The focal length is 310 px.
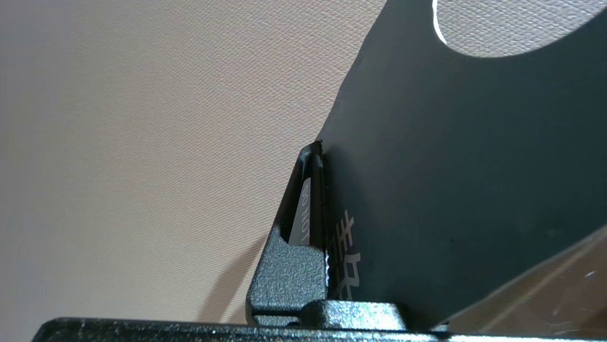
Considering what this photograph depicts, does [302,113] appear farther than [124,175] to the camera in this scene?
No

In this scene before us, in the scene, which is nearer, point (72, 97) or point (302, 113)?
point (302, 113)

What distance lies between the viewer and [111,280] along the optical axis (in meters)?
0.270

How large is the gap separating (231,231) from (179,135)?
0.068 metres

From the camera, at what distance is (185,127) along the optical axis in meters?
0.185

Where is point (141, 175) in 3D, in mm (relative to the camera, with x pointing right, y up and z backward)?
(-115, -2, -214)

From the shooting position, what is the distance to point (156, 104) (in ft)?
0.619

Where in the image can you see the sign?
[450, 156]

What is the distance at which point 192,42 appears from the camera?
0.544 feet

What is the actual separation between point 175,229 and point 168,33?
0.127m

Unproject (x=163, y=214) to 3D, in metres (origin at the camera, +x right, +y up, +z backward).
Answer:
(-0.100, -0.030, -0.216)

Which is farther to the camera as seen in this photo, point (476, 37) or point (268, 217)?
point (268, 217)

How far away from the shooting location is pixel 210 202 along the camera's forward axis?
195 mm

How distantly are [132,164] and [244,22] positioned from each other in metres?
0.131

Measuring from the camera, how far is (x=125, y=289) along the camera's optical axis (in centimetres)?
26.5

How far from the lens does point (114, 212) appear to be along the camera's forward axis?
238 mm

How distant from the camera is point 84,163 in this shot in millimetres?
236

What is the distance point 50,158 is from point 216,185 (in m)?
0.170
